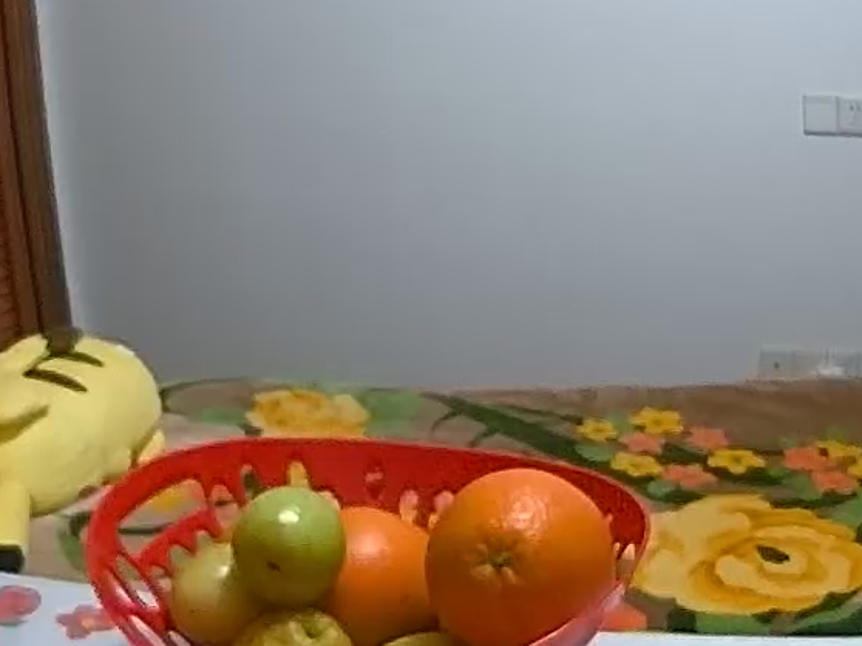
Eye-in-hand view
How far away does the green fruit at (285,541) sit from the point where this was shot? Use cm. ~39.0 cm
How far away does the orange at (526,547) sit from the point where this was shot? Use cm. ~34.1 cm
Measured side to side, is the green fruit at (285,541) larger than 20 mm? yes
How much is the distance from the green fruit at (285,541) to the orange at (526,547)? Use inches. ~4.1 in
